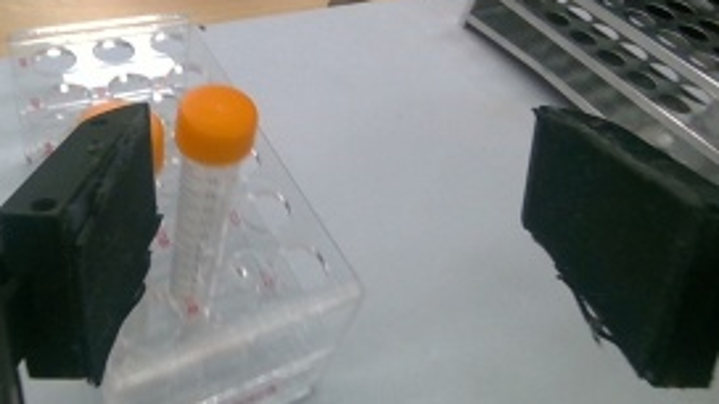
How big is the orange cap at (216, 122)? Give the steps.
Actual size ≈ 2.1 cm
Edge pixels: (210, 165), (223, 86)
Size in pixels = √((223 − 210)² + (165 − 86)²) = 80 px
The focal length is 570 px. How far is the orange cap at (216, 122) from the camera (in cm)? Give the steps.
Distance = focal length × actual size / size in pixels = 570 × 2.1 / 80 = 15.0 cm
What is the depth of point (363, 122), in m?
0.343
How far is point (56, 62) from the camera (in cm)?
22.6
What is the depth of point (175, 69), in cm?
23.6
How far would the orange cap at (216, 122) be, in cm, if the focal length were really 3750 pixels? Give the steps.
Distance = focal length × actual size / size in pixels = 3750 × 2.1 / 80 = 98.4 cm
